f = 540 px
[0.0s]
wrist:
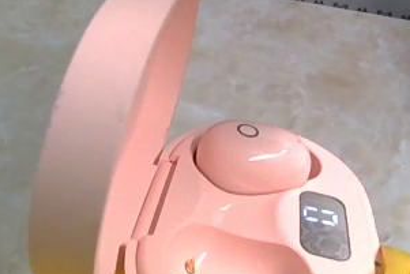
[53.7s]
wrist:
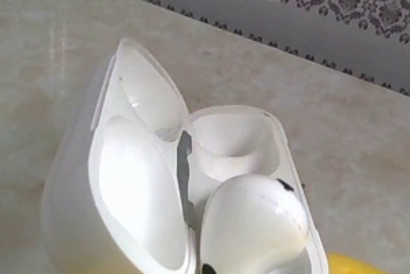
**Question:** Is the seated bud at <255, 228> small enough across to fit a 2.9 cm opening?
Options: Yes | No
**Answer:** Yes

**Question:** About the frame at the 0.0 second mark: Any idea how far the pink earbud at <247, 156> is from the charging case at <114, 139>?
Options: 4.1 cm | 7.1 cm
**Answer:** 4.1 cm

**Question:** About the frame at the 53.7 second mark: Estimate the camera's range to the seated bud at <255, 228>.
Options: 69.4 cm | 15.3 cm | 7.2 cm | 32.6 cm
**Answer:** 7.2 cm

